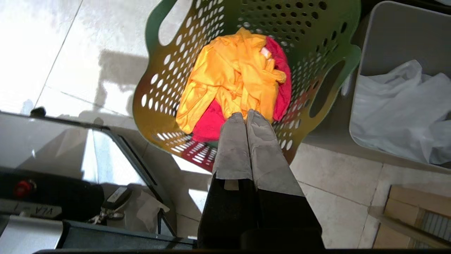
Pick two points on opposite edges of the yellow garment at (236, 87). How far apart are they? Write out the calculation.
True size ≈ 21.5 cm
Endpoints: (191, 73), (275, 100)
Size in pixels = √((275 - 191)² + (100 - 73)²) = 88 px
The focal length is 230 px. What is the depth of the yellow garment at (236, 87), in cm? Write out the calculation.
Distance = focal length × true size / size in pixels = 230 × 21.5 / 88 = 56.2 cm
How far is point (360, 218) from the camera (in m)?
0.68
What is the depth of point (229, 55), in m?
0.54
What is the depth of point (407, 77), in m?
0.53
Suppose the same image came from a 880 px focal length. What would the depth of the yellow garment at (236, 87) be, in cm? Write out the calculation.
Distance = focal length × true size / size in pixels = 880 × 21.5 / 88 = 215.0 cm
